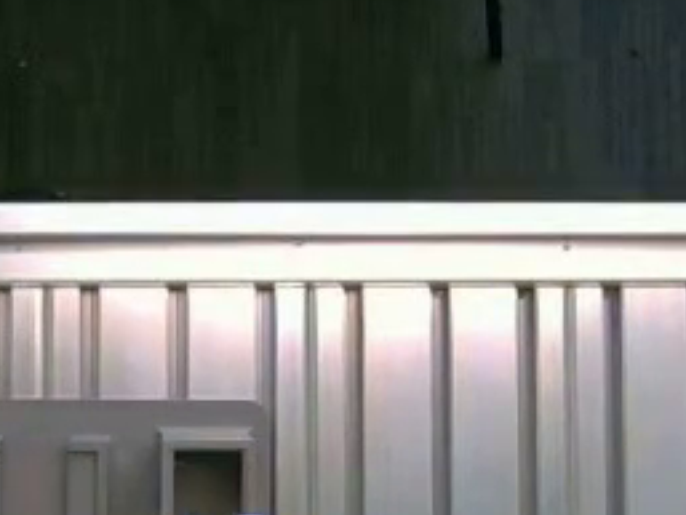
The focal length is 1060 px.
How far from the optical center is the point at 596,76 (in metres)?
1.36

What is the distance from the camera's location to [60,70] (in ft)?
4.12

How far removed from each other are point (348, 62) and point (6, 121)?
0.42 meters

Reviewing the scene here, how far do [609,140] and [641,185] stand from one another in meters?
0.07

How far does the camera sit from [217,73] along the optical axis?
128.4 cm

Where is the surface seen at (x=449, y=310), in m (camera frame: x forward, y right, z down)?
(0.491, 0.047, 0.025)

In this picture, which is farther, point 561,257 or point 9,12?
point 9,12

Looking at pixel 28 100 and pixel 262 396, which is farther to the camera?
pixel 28 100

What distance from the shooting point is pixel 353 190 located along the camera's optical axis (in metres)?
1.29

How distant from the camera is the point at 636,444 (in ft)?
1.63

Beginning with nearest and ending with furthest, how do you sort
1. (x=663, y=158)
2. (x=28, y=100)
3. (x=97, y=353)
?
(x=97, y=353) → (x=28, y=100) → (x=663, y=158)

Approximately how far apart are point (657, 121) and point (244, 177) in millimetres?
513

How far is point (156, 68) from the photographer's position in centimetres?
127.4

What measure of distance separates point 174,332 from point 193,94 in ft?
2.77

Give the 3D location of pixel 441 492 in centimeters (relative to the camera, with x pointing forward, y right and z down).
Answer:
(48.2, 4.3, 10.6)

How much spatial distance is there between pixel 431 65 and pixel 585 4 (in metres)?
0.21

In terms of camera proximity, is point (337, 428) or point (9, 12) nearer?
point (337, 428)

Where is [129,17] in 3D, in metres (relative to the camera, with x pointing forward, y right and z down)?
(1.276, -0.261, -0.292)

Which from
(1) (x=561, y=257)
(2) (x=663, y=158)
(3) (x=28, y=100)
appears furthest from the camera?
(2) (x=663, y=158)

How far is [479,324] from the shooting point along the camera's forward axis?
49.2 centimetres

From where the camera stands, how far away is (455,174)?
4.320 feet

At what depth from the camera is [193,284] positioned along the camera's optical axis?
0.47 metres

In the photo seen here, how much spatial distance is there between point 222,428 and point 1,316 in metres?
0.11
